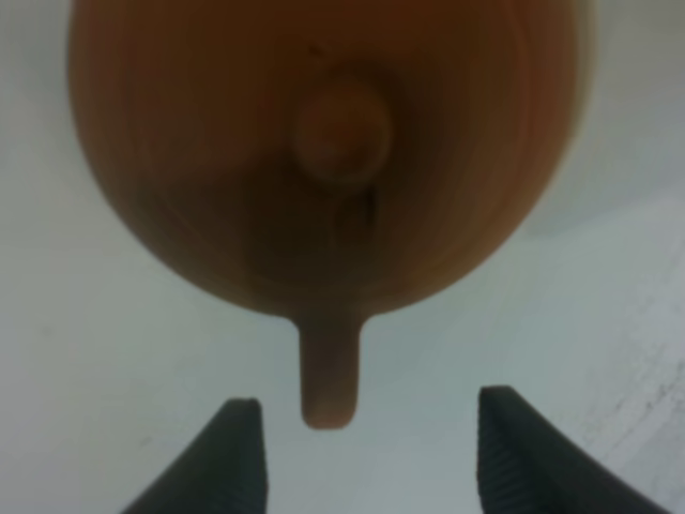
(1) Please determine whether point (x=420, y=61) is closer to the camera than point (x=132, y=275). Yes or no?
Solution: yes
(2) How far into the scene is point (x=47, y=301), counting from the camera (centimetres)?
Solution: About 18.1 cm from the camera.
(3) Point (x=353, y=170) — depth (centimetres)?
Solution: Somewhere near 15.3 cm.
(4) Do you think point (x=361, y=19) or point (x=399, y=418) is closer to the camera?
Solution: Point (x=361, y=19), by the look of it.
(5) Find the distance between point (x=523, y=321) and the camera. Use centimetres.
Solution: Somewhere near 18.4 cm.
